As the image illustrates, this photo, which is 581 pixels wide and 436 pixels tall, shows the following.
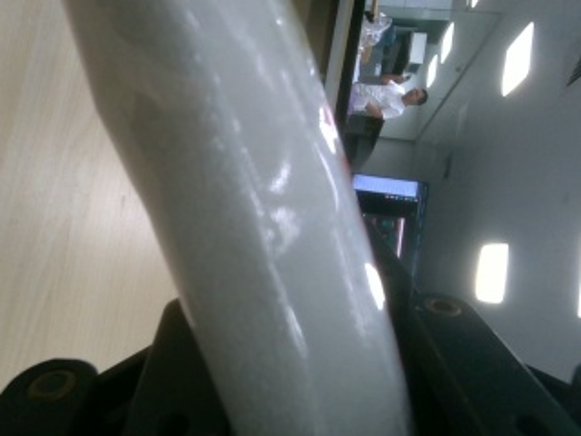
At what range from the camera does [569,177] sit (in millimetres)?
3000

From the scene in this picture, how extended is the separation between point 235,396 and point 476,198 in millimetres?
4105

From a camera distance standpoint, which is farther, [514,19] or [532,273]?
[514,19]

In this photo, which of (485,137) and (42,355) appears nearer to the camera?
(42,355)

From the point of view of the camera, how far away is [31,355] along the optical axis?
25.8 centimetres

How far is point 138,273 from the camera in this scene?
0.396 meters

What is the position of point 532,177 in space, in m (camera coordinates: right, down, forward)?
(1.907, -0.323, 3.267)

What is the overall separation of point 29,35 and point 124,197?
15.5 cm

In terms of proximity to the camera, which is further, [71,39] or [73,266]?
[73,266]

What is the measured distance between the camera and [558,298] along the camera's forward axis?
2.942 metres

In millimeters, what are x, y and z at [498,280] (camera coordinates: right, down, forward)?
(1746, 530, 3466)

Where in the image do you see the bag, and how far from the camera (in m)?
[256,226], 0.058 m

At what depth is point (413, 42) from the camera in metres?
3.758

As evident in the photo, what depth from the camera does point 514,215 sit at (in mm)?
3375

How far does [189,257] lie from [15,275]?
9.14 inches

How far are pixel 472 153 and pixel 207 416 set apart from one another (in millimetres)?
4276

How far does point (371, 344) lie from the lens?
0.209 feet

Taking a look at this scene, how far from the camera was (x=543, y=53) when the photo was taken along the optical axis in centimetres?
333.7
